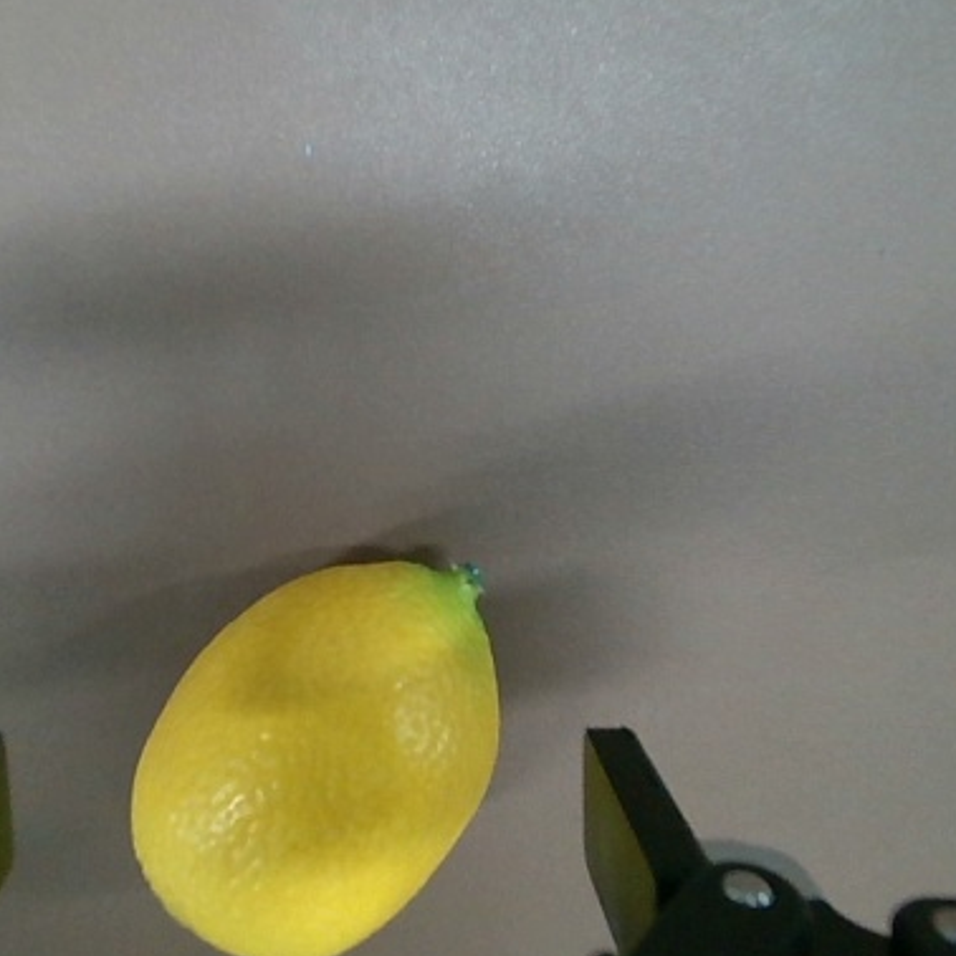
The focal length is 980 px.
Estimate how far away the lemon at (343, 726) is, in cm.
19.3
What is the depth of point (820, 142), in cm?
20.9
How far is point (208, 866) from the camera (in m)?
0.18
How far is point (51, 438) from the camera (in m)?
0.22
